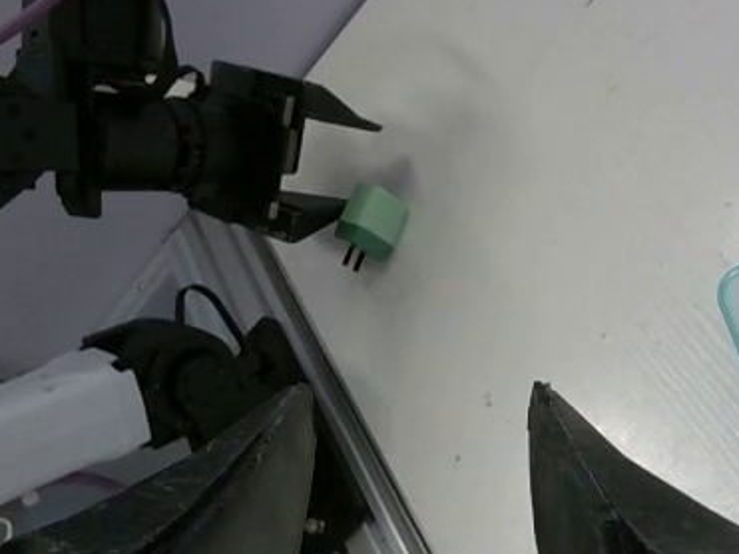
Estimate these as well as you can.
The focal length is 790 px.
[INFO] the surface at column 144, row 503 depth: 9.2 cm.
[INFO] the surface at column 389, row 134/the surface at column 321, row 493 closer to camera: The surface at column 321, row 493.
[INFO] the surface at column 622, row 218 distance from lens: 45.7 cm.
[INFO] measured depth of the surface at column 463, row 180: 55.8 cm.
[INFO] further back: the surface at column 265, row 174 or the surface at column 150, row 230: The surface at column 150, row 230.
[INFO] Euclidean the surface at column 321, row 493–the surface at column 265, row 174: 21.6 cm.
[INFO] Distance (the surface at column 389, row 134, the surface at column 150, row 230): 28.9 cm.
